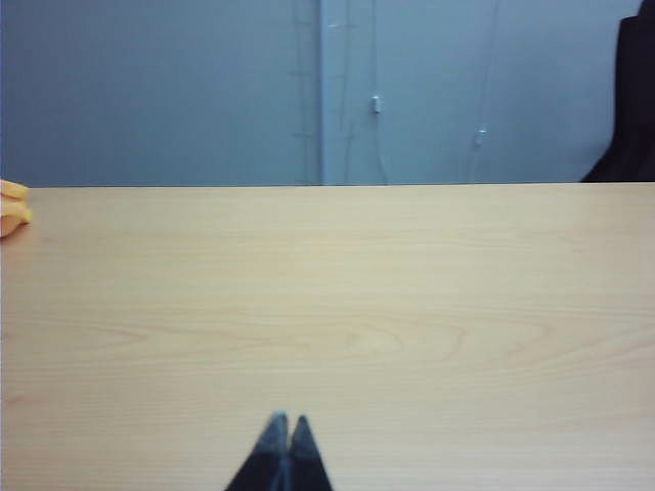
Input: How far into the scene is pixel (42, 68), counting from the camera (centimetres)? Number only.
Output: 169.3
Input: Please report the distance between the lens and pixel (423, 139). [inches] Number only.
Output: 75.0
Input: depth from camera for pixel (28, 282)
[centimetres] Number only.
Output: 48.7
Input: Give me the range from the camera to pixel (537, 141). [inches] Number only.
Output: 76.1
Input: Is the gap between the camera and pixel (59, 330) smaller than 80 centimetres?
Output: yes
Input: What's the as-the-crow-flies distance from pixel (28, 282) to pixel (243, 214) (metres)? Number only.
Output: 0.263
